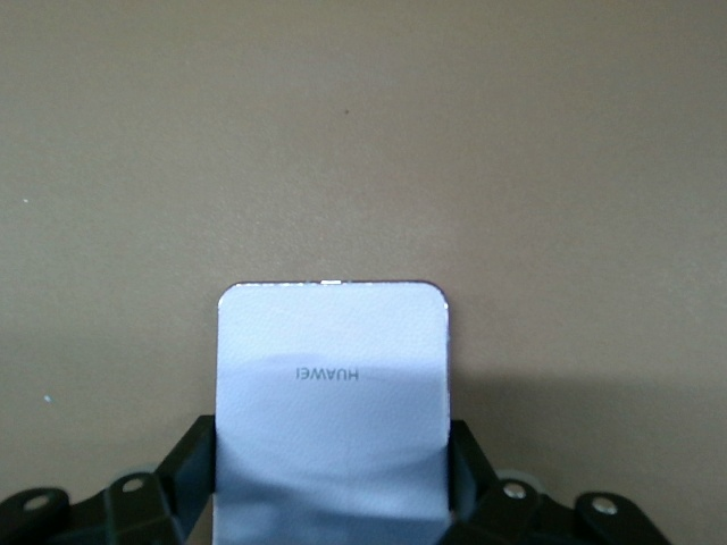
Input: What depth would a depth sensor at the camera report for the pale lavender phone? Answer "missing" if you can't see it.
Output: 13.7cm.
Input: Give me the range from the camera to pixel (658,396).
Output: 14.9cm.
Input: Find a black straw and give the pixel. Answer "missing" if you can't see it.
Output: missing
